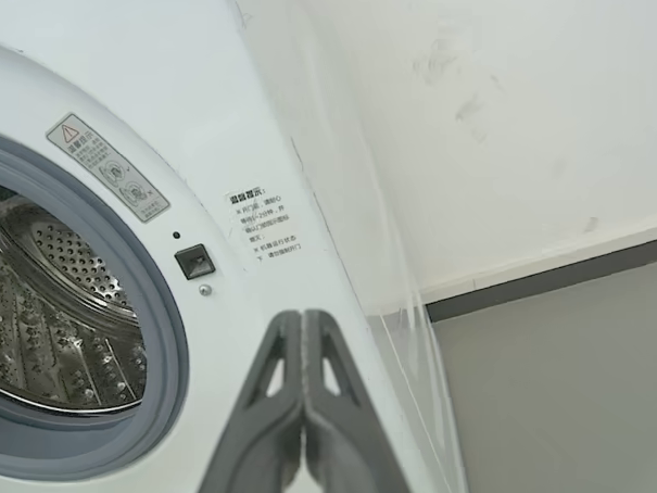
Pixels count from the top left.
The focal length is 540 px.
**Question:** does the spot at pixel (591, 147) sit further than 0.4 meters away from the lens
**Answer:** Yes

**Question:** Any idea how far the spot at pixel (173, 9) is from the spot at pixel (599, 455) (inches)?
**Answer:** 26.8 inches

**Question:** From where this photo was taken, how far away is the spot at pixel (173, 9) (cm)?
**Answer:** 28.4 centimeters

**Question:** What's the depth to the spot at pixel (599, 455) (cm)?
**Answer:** 66.3 centimeters

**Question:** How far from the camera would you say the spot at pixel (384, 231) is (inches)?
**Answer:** 25.4 inches

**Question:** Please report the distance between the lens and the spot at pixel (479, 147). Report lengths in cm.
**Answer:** 91.0 centimeters

